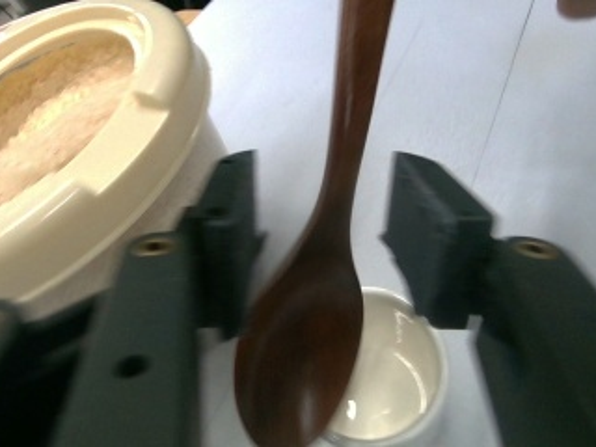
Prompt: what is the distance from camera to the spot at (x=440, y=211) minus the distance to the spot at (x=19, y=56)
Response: -13.9 cm

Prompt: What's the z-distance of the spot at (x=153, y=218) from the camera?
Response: 16.9 cm

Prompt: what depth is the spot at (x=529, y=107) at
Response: 30.5 cm

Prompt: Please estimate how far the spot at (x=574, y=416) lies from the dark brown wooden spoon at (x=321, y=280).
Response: 8.2 cm

